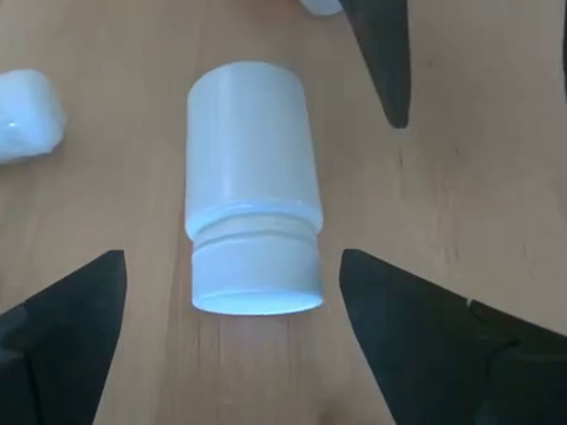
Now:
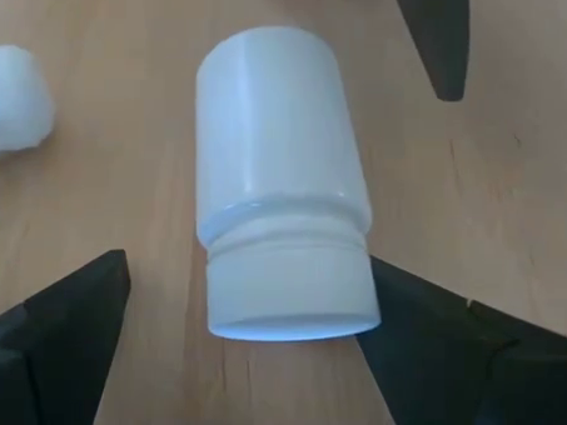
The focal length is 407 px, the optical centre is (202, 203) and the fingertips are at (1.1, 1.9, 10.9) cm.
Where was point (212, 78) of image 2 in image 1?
[200, 103]
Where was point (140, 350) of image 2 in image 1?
[134, 318]
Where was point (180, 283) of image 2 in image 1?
[168, 264]
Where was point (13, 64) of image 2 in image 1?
[31, 86]
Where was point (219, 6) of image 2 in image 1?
[207, 31]
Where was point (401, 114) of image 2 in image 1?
[356, 128]
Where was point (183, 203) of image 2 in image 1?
[172, 201]
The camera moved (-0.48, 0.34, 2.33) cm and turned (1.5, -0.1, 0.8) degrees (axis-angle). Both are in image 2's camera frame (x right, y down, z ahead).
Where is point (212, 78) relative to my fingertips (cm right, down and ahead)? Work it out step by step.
Match in image 1: (200, 103)
Lens distortion: small
Without the rotation = (200, 103) rotated by (-1.5, 0.1, -0.8) degrees = (199, 114)
Parallax in y = 114 - 78 = 36 px
Pixels from centre = 114 - 203 = -89 px
Depth = (focal length * move down - pixels from centre * move ahead) / parallax = (407 * 0.34 - (-89) * 2.33) / 36 = (138.38 - (-207.37)) / 36 = 345.75 / 36 = 9.6 cm
Right of the camera = (x - centre x) * depth / focal length = (212 - 202) * 9.6 / 407 = 0.2 cm
Down from the camera = (y - centre y) * depth / focal length = (78 - 203) * 9.6 / 407 = -2.9 cm
Offset = (right, down, depth) - fingertips = (0.2, -2.9, 9.6) - (1.1, 1.9, 10.9) = (-0.9, -4.8, -1.3) cm
If I closed now, would that point be between the fingertips? no
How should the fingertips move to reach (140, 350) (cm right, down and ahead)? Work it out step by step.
Match in image 1: (134, 318)
Lens distortion: small, but the point shifts too little to triangulate reliably
Estimated depth: about 9.5 cm
Right of the camera = (x - centre x) * depth / focal length = (140 - 202) * 9.5 / 407 = -1.4 cm
Down from the camera = (y - centre y) * depth / focal length = (350 - 203) * 9.5 / 407 = 3.4 cm
Offset = (right, down, depth) - fingertips = (-1.4, 3.4, 9.5) - (1.1, 1.9, 10.9) = (-2.5, 1.5, -1.4) cm
If I closed now, would that point be between the fingertips? maybe
